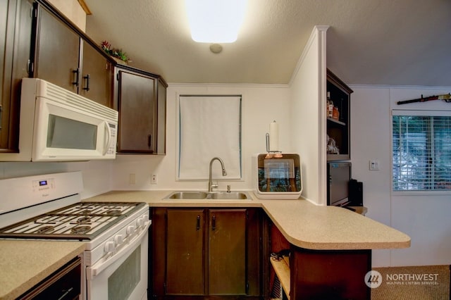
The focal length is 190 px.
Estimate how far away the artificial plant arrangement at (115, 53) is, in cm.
167.5
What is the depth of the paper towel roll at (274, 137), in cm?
171.9
